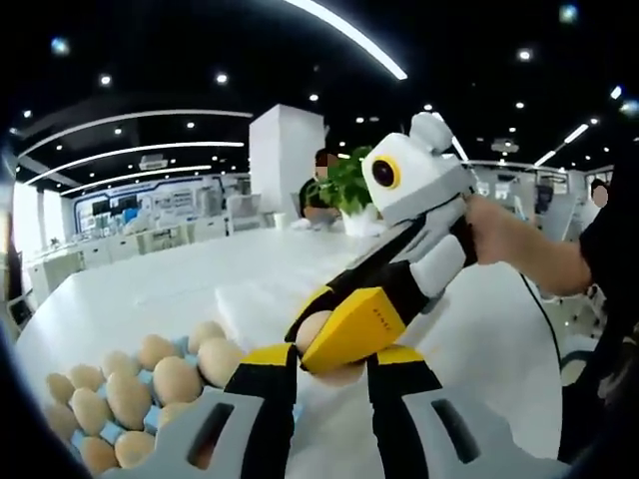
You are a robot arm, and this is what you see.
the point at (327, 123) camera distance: 407 centimetres.
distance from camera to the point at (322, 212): 101 centimetres.
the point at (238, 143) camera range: 468 centimetres.
